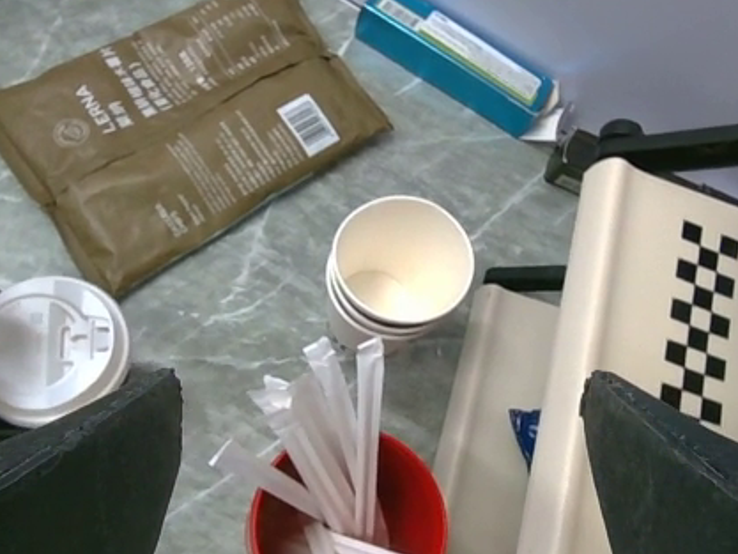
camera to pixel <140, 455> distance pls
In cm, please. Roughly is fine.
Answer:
The depth is 13cm.
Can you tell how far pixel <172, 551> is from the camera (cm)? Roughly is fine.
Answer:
It's roughly 49cm from the lens.
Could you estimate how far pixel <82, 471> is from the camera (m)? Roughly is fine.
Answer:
It's about 0.10m away.
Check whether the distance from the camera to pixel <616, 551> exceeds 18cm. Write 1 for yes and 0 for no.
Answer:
0
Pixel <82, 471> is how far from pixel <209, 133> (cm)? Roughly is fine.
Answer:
Roughly 50cm.
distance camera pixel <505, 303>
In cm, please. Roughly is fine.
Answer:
Approximately 57cm.
